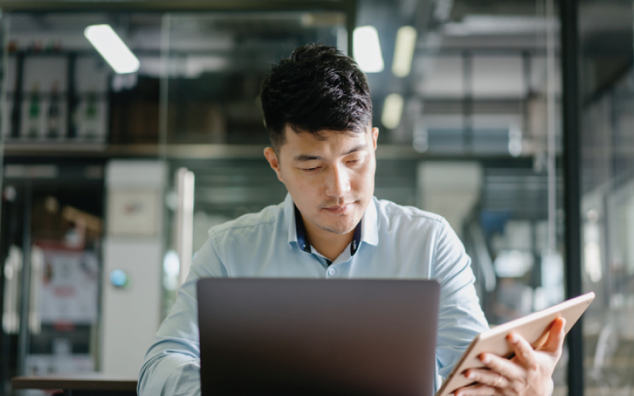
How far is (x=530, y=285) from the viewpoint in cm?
387

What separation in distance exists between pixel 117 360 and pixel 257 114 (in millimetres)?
1916

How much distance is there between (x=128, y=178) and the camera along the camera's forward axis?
12.4 ft

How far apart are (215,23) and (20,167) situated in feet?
5.79

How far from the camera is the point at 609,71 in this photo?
2.49 m

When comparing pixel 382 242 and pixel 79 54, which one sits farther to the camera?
pixel 79 54

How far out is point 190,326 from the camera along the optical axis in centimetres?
112

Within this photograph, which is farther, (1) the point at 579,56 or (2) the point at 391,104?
(2) the point at 391,104

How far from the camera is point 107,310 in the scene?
3.65m

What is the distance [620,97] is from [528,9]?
1.78 m

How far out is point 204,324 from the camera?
0.75m

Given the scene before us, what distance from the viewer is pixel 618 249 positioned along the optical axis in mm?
2414

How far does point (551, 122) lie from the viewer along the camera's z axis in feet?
11.4

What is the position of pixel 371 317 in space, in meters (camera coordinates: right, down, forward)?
(0.07, 0.16, 0.74)

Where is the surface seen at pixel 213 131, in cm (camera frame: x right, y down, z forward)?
(-75, -49, 389)

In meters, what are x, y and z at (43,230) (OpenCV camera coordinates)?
(-2.00, 0.23, 3.92)

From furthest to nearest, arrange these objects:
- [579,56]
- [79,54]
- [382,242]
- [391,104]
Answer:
[391,104], [79,54], [579,56], [382,242]

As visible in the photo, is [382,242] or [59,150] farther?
[59,150]

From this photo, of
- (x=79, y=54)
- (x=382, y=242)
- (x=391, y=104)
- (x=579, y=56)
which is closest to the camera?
(x=382, y=242)

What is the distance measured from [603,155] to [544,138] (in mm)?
1244

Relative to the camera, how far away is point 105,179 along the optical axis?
3.85 metres

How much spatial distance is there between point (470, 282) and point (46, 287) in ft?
11.7

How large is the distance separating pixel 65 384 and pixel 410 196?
293 centimetres
